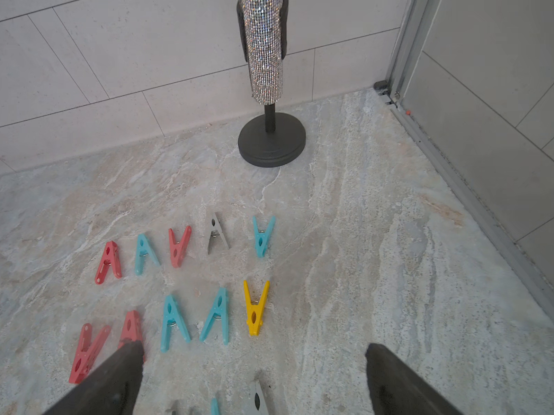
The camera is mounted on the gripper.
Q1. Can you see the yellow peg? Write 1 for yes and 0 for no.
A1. 1

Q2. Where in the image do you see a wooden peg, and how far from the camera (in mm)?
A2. not in view

